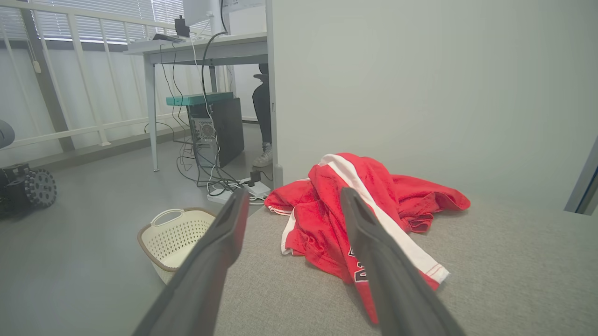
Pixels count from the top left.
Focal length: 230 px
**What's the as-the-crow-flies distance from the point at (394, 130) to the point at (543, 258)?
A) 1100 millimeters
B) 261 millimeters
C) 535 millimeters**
C

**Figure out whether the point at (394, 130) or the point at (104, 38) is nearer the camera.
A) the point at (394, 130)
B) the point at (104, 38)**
A

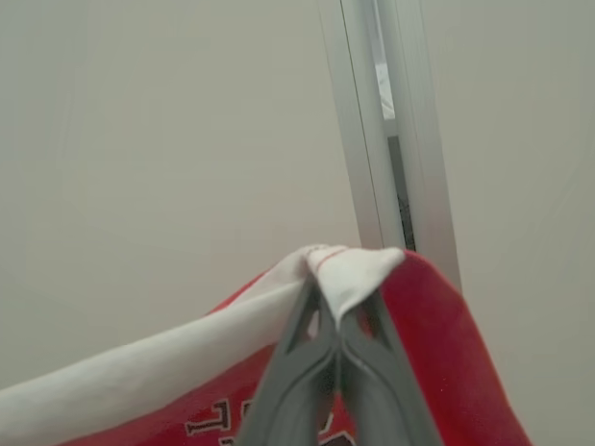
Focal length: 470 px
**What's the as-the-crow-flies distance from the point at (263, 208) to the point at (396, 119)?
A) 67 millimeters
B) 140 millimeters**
B

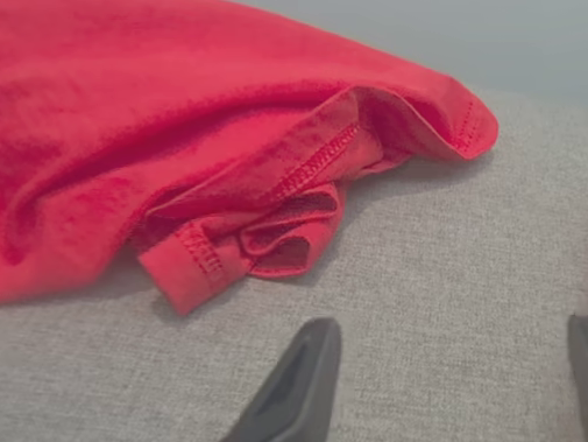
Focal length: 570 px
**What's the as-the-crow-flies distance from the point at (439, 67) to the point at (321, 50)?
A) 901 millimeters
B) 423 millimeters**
B

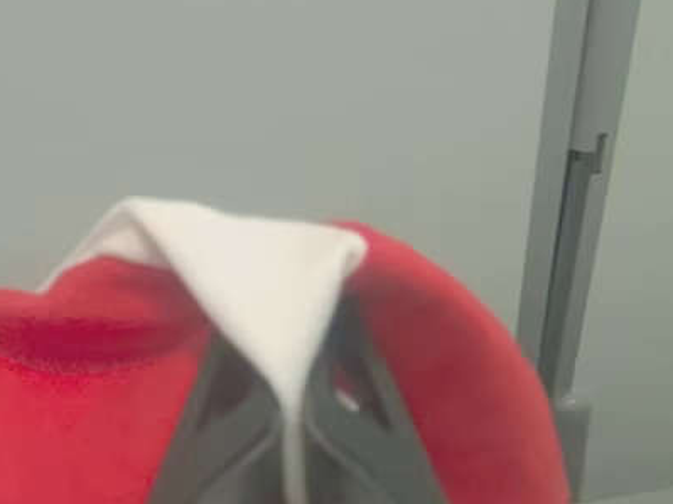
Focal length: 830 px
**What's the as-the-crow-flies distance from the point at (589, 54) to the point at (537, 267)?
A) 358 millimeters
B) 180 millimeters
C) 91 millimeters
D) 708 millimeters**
B

